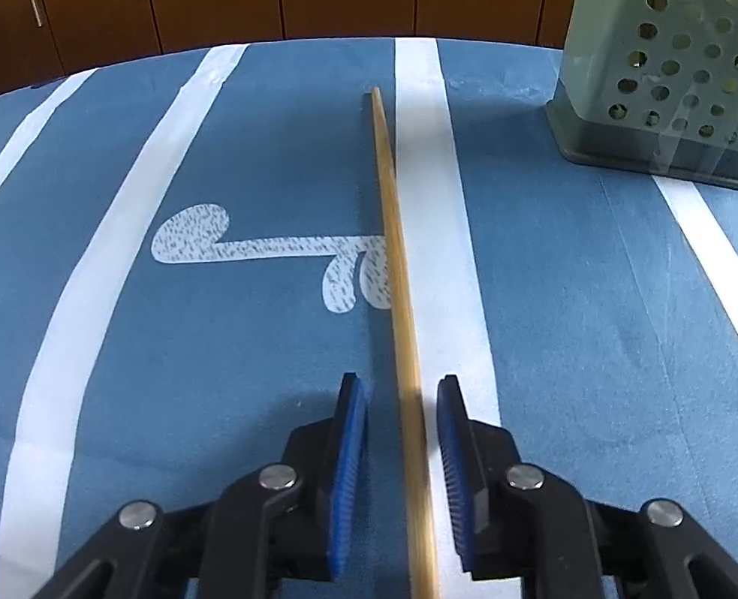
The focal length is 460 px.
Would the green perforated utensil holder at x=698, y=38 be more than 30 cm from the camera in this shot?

no

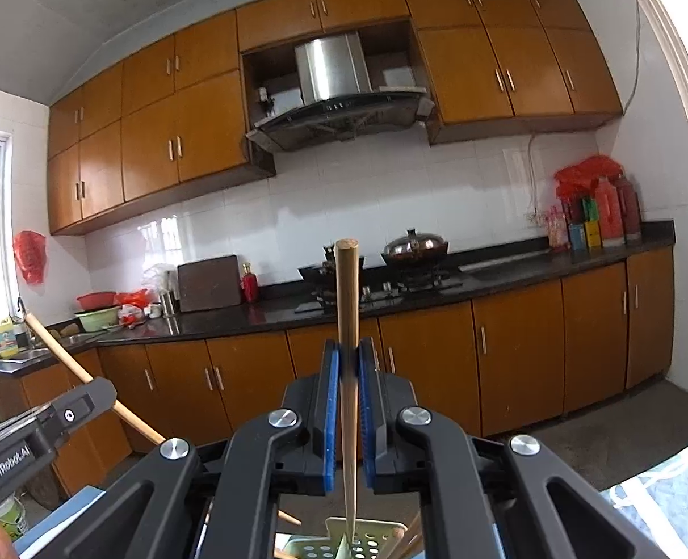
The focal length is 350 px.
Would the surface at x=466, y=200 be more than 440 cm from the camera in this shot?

no

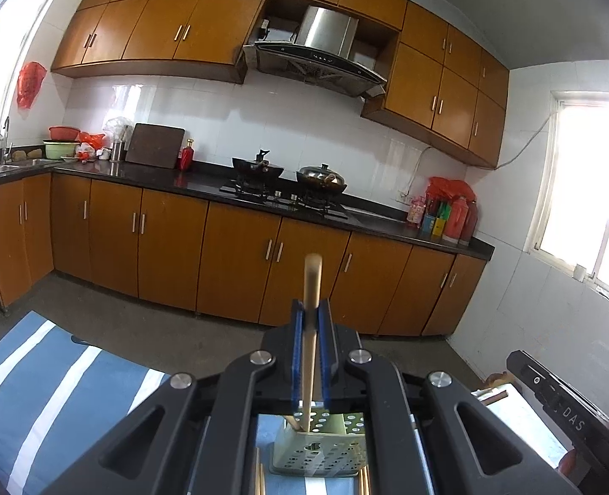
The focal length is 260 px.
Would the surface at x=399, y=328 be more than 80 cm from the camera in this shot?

yes

